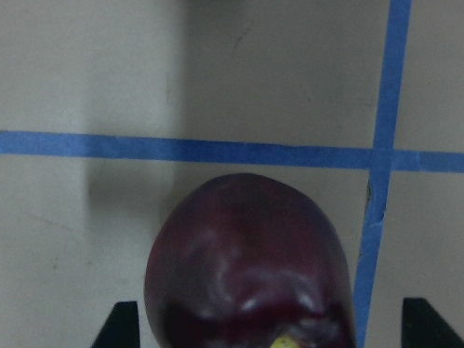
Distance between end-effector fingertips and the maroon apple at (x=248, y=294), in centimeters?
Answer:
4.0
